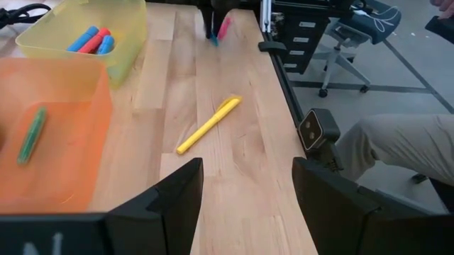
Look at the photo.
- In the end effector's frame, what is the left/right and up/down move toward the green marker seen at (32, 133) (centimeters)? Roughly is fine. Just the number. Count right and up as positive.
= -25, -5
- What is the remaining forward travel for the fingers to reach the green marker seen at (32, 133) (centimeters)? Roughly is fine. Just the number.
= 17
